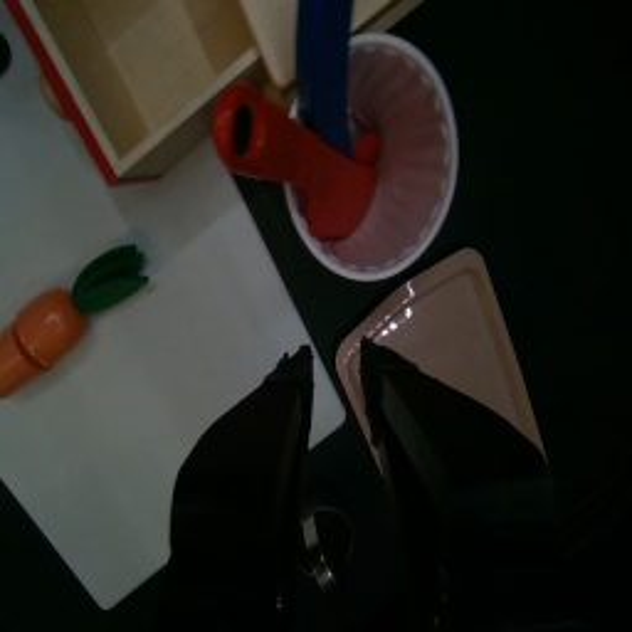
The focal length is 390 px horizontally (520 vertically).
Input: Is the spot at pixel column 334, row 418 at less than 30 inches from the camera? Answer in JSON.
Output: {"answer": true}
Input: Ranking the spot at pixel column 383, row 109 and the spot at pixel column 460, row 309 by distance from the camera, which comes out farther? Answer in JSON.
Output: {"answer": "spot at pixel column 460, row 309"}
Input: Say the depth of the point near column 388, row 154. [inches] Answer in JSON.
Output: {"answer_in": 11.5}
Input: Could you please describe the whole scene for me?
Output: The dimly lit photo looks down at a dark surface past two black gripper fingers. A toy carrot with green leaves lies on a flat white board, near a wooden box with a red side. A pale ribbed cup holds a red object and a blue object, and a pinkish tray sits below it.
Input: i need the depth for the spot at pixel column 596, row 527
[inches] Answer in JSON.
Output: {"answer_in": 16.2}
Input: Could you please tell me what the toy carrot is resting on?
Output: A flat white board
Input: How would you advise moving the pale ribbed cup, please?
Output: Grip it gently and keep it upright so that its contents don't fall out.
